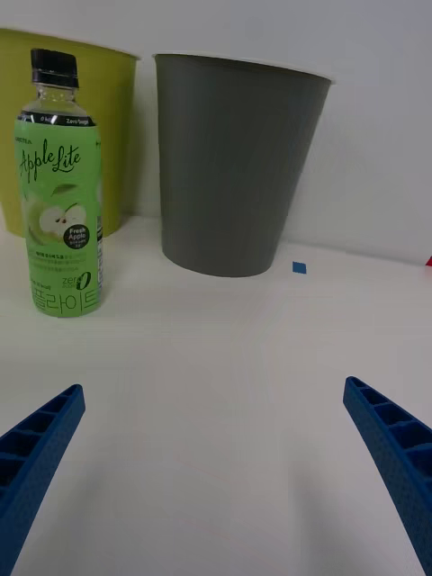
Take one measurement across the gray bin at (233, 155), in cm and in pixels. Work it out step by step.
Real size ≈ 22.6 cm
Endpoints: (213, 275), (244, 61)
Size in pixels = √((244 − 213)² + (275 − 61)²) = 216 px
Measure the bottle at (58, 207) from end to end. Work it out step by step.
Real size ≈ 20.5 cm
Endpoints: (55, 51), (61, 316)
Size in pixels = √((61 − 55)² + (316 − 51)²) = 265 px
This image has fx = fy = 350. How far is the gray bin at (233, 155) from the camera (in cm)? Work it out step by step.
Distance from the camera = focal length × real size / size in pixels = 350 × 22.6 / 216 = 36.6 cm
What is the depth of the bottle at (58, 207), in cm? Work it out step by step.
Distance from the camera = focal length × real size / size in pixels = 350 × 20.5 / 265 = 27.1 cm
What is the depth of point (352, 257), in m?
0.565
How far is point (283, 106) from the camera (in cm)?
33.9
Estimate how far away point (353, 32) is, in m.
0.454
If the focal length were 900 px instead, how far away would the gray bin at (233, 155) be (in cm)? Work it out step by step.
Distance from the camera = focal length × real size / size in pixels = 900 × 22.6 / 216 = 94.2 cm
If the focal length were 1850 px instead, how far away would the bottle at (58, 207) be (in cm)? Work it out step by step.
Distance from the camera = focal length × real size / size in pixels = 1850 × 20.5 / 265 = 143.1 cm
